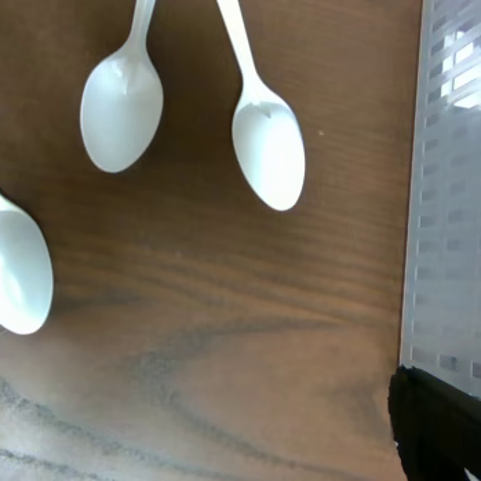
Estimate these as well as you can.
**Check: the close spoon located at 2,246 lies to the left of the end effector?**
yep

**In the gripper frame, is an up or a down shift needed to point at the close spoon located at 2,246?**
down

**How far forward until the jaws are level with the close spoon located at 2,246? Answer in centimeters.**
10.5

